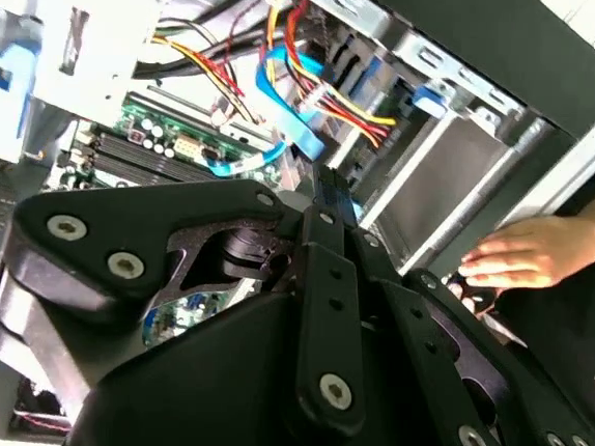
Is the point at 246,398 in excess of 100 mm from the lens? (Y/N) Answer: N
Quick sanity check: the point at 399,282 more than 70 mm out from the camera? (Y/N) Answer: Y
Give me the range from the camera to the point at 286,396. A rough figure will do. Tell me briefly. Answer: Looks like 66 mm.
